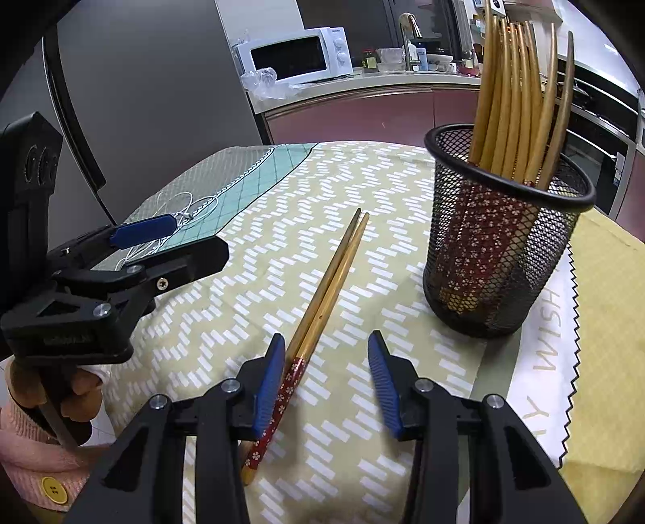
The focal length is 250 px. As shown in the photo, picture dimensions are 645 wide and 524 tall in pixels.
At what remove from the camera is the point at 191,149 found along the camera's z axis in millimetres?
540

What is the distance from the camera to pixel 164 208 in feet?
1.157

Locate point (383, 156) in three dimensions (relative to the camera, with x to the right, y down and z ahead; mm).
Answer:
(74, -156, 281)

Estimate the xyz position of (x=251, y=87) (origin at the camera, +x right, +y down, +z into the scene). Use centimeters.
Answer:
(-21.8, -57.7, 55.2)

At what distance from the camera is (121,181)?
1.584 ft

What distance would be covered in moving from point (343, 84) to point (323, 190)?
679 mm

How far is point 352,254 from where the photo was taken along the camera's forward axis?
0.188 metres

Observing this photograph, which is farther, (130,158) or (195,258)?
(130,158)

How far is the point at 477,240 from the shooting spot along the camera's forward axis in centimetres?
9.0

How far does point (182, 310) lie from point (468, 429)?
8.53 inches

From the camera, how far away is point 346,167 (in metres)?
0.285

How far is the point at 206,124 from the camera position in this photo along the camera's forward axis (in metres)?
0.514

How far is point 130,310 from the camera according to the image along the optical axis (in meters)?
0.064

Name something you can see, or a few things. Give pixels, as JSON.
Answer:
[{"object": "black mesh cup", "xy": [500, 250]}]

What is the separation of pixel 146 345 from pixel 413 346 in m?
0.213

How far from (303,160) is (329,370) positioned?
302mm

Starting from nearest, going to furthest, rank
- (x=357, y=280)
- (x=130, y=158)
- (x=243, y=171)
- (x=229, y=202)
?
(x=357, y=280) < (x=229, y=202) < (x=243, y=171) < (x=130, y=158)
